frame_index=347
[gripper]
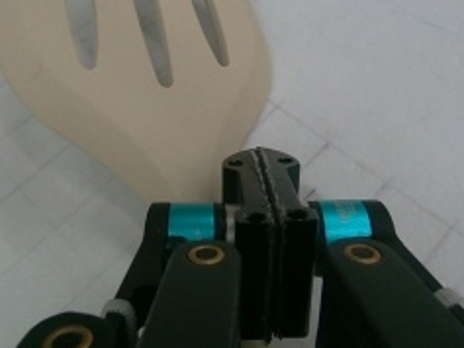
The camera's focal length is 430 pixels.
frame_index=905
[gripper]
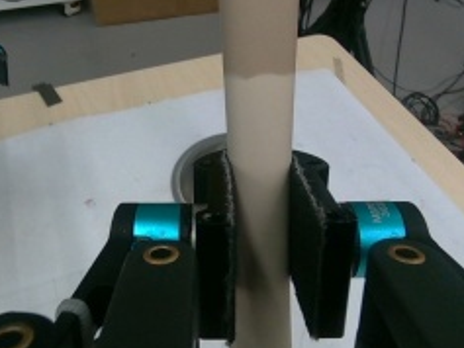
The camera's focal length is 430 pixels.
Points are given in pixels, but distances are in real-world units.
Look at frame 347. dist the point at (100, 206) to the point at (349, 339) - 7.8 centimetres
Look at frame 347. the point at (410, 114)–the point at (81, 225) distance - 9.9 centimetres
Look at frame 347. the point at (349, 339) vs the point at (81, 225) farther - the point at (81, 225)
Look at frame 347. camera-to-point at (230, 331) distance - 5.3 centimetres
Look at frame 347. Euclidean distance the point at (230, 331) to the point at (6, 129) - 11.2 centimetres
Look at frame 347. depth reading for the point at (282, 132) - 12.6 centimetres
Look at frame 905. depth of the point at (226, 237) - 7.5 centimetres
